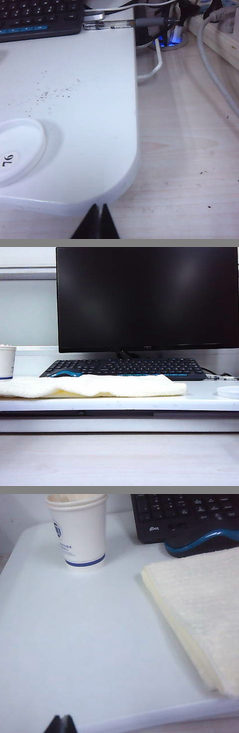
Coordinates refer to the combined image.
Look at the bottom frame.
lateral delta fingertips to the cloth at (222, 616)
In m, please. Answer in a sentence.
In the left-right direction, the cloth at (222, 616) is displaced from the claw by 0.117 m to the right.

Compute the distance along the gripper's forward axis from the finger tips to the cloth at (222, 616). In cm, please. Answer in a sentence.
In the pointing direction, the distance still to close between the jaws and the cloth at (222, 616) is 12.5 cm.

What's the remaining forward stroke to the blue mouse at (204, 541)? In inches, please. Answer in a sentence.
Along the tool axis, the blue mouse at (204, 541) sits beyond the tool tip by 10.3 in.

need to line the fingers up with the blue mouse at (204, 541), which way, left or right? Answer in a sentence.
For alignment with the blue mouse at (204, 541), the direction of travel is right.

